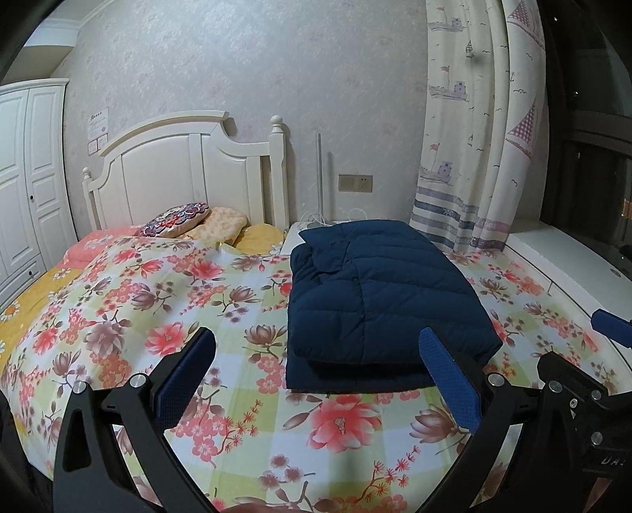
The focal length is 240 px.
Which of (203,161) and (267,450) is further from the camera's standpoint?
(203,161)

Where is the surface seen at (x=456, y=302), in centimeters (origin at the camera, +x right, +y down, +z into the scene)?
(15.9, 4.7, 24.5)

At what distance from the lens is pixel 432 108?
0.80 metres

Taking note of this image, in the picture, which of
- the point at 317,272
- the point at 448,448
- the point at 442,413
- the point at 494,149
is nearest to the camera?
the point at 448,448

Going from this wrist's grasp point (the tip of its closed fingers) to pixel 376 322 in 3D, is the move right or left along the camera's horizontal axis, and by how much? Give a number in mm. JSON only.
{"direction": "right", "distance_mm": 57}

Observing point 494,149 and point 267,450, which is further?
point 494,149

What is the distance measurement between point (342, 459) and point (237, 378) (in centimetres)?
16.3

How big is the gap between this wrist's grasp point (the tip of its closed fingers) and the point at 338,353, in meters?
0.10

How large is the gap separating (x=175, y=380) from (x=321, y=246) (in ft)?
0.99

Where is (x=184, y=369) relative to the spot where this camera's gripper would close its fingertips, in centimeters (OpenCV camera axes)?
(-5.0, 0.6, -5.5)

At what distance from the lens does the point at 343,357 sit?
21.7cm

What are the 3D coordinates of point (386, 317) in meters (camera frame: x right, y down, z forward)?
(0.067, 0.055, 0.228)

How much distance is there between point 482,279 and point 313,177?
95.6 centimetres

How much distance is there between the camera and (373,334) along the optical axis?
220 millimetres

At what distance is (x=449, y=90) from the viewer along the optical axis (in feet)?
2.34

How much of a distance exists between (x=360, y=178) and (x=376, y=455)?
1.20 meters

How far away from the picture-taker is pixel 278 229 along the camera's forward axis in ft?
3.84

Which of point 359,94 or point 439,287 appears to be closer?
point 439,287

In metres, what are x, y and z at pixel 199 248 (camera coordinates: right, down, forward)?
(-0.293, -0.032, 0.555)

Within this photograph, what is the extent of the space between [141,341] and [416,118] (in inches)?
54.42

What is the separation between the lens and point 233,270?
0.52 m

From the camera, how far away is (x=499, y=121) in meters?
0.43

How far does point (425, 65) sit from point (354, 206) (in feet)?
2.99

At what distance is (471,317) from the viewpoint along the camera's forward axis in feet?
0.76

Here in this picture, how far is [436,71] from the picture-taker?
71.6 cm

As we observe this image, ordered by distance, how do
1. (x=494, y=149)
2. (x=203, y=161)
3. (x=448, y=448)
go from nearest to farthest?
(x=448, y=448) < (x=494, y=149) < (x=203, y=161)

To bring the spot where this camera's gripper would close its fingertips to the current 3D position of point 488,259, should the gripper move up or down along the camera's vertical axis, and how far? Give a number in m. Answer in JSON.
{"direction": "up", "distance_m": 0.041}
